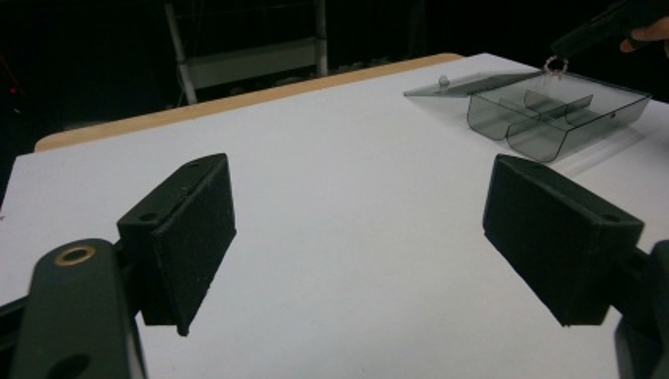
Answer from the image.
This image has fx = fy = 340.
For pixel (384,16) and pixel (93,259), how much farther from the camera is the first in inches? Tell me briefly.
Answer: It's 80.4 in farther away.
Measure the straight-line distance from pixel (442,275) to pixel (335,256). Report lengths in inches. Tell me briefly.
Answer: About 3.3 in, straight-line.
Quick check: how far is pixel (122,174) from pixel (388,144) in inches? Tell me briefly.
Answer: Just about 12.0 in.
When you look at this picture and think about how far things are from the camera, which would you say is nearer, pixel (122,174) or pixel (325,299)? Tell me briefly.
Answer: Should be pixel (325,299).
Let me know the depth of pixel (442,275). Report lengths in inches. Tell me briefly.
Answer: The depth is 10.2 in.
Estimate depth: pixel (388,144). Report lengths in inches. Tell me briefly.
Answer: I'd estimate 16.5 in.
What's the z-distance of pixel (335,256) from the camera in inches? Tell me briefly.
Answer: About 10.9 in from the camera.
